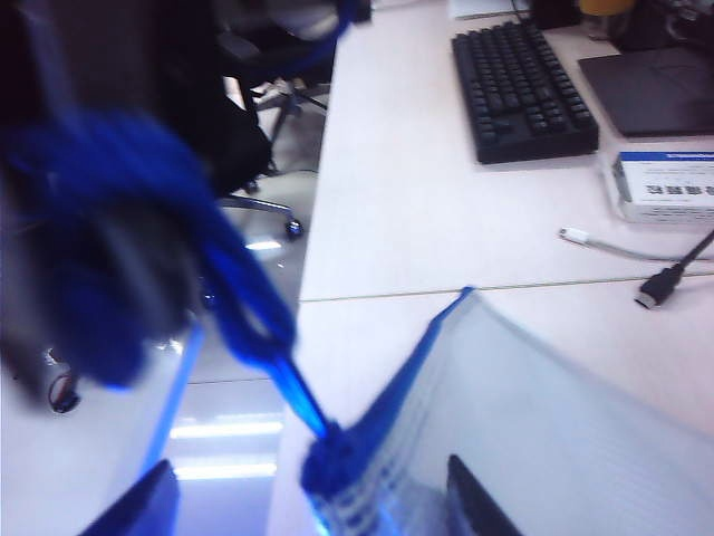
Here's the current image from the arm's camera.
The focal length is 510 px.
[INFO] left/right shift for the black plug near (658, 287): right 24.8 centimeters
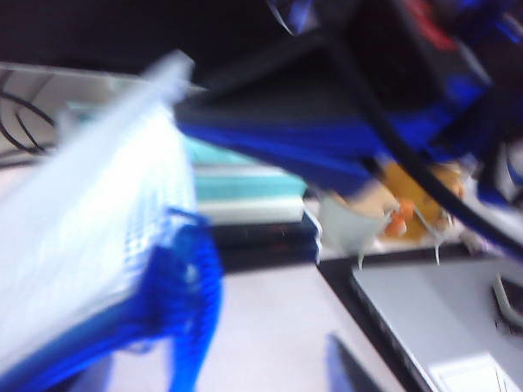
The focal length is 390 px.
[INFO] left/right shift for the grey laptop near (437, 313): right 21.4 centimeters
